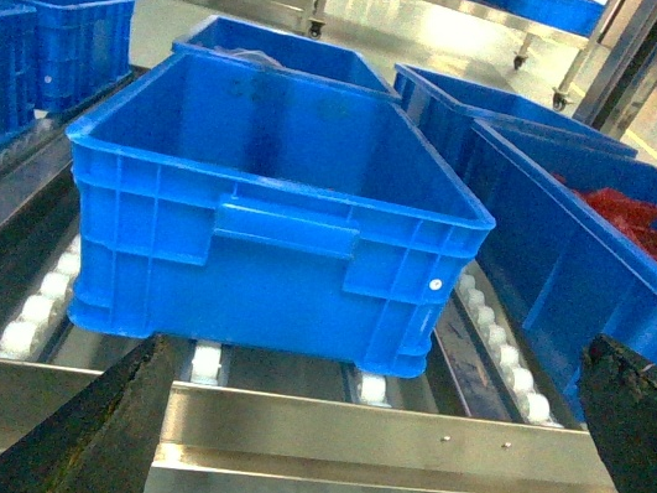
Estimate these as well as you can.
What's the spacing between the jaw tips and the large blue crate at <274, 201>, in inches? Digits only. 10.1
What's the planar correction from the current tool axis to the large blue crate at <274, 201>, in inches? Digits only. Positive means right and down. [-1.9, 3.1]
